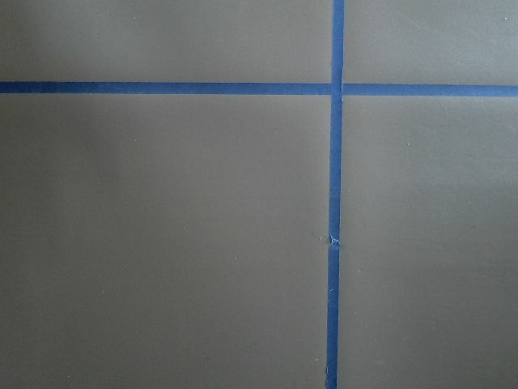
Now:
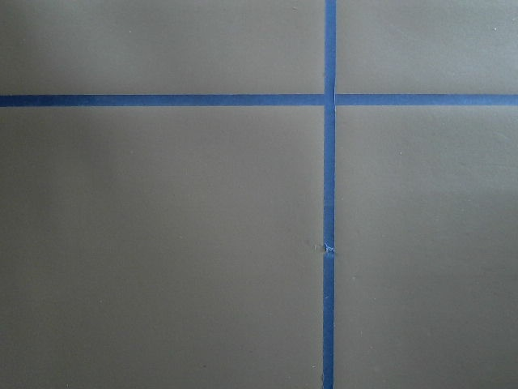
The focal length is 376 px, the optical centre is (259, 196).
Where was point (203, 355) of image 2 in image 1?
[206, 347]
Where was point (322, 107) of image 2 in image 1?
[329, 96]
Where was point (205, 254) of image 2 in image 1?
[208, 244]
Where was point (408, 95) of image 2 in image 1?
[416, 85]
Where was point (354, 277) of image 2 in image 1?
[360, 270]
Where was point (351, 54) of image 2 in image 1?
[359, 43]
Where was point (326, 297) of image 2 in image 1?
[331, 289]
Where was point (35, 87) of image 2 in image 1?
[37, 73]
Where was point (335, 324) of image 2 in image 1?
[339, 317]
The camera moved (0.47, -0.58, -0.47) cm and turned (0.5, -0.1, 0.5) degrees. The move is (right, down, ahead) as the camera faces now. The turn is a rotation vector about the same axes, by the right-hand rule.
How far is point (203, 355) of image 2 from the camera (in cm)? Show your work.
In image 1: (206, 347)
Lens distortion: small
Corrected for the turn = (206, 347) rotated by (-0.5, 0.1, -0.5) degrees = (208, 351)
Disparity in x = 208 − 203 = 5 px, too small to triangulate
Depth by eye ≈ 34.2 cm
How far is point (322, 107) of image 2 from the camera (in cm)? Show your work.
In image 1: (329, 96)
Lens distortion: small
Corrected for the turn = (329, 96) rotated by (-0.5, 0.1, -0.5) degrees = (329, 99)
Disparity in y = 99 − 107 = -8 px, too small to triangulate
Depth by eye ≈ 33.1 cm
